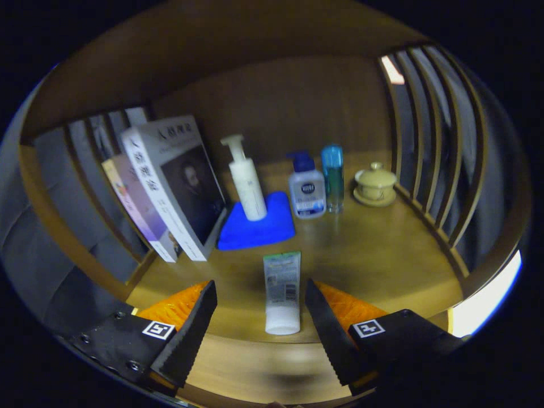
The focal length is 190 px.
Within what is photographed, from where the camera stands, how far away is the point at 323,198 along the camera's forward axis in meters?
0.316

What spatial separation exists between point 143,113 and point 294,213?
0.444m

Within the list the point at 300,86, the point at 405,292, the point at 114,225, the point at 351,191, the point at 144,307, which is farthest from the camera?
the point at 351,191

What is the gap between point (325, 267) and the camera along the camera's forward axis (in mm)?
235

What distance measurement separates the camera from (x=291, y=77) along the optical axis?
28.0 cm

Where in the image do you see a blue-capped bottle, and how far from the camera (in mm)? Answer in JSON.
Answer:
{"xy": [307, 190], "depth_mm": 304}

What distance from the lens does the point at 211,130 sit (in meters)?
0.359

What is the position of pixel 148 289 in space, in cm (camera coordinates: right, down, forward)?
(-21.8, 17.1, 24.1)

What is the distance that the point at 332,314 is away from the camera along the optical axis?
0.271ft

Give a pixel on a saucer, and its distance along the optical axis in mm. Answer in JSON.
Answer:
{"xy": [374, 203], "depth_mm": 314}

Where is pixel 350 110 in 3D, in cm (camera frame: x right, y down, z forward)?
(15.8, -21.5, 30.4)

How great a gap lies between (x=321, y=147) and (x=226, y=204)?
0.258 meters

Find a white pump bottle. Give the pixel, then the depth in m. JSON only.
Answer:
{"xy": [245, 179], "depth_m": 0.308}

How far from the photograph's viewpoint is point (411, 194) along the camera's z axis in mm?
290

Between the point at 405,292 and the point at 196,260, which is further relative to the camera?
the point at 196,260

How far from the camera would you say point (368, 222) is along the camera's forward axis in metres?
0.294

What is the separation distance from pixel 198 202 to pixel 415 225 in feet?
1.259

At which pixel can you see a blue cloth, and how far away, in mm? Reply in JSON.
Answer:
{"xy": [259, 224], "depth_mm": 323}

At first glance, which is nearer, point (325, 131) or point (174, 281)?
point (174, 281)

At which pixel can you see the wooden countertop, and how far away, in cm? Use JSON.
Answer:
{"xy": [378, 260], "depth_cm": 21.9}

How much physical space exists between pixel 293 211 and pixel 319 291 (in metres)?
0.263

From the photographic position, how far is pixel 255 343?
0.150m

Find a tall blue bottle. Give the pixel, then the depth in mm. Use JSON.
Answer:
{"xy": [332, 177], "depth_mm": 295}
